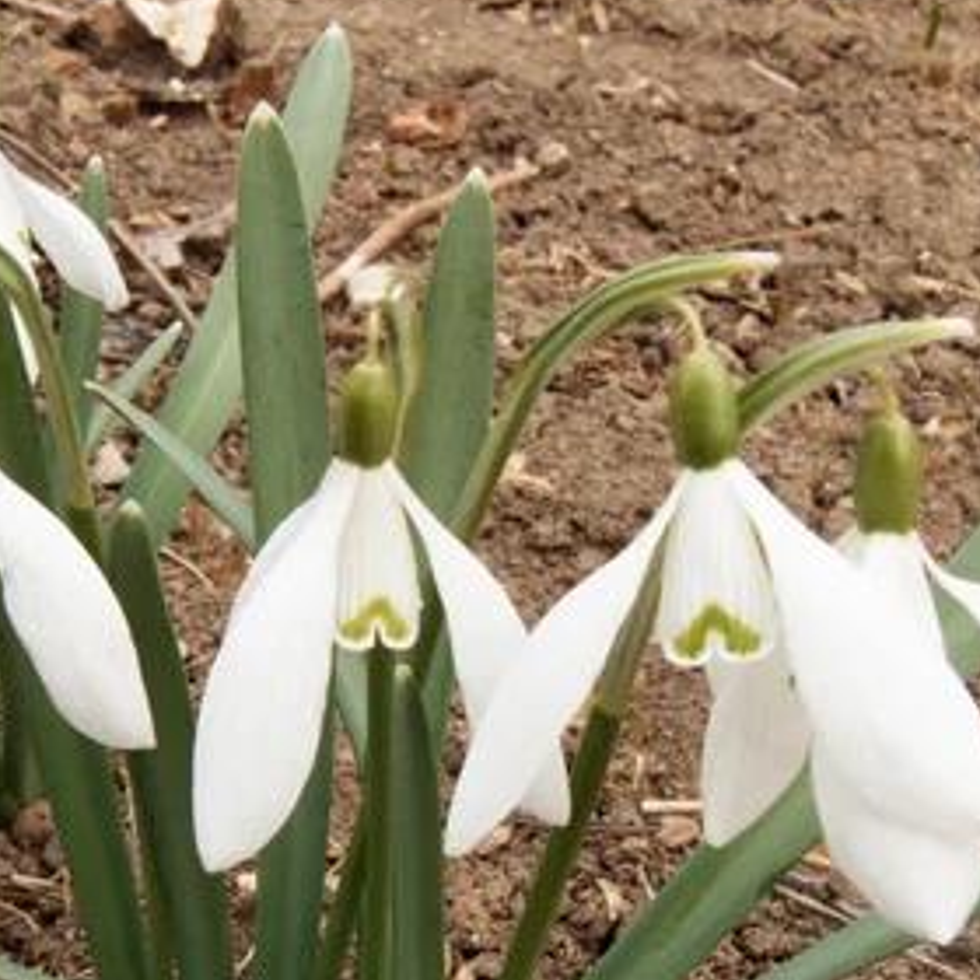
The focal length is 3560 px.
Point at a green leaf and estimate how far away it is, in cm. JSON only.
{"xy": [173, 796], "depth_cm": 34.0}
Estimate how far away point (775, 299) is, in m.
0.53
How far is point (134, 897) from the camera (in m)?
0.36
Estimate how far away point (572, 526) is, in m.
0.48
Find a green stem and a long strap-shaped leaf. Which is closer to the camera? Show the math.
Green stem: at (547, 904), depth ≈ 32.5 cm
Long strap-shaped leaf: at (218, 320), depth ≈ 41.0 cm
Comparison: 32.5 < 41.0
Closer: green stem
